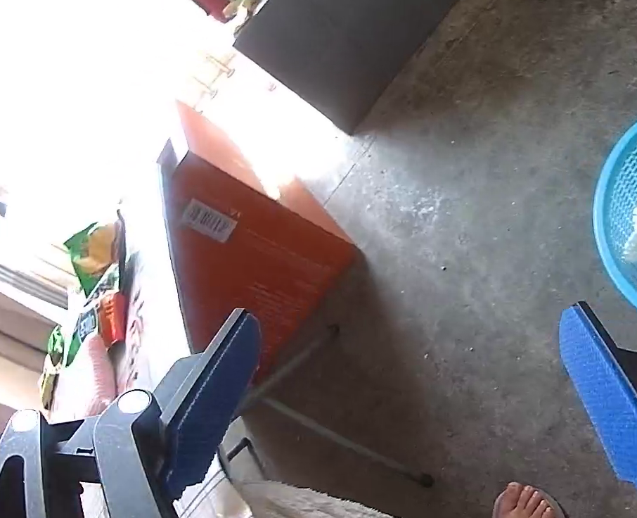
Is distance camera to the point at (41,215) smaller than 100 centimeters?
No.
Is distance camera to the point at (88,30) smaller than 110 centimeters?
No.
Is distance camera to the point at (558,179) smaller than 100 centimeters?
Yes.
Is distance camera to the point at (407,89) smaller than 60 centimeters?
No.
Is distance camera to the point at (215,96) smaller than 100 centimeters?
No.
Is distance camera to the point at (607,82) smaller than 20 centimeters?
No.
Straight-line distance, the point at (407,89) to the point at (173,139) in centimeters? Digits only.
57.9
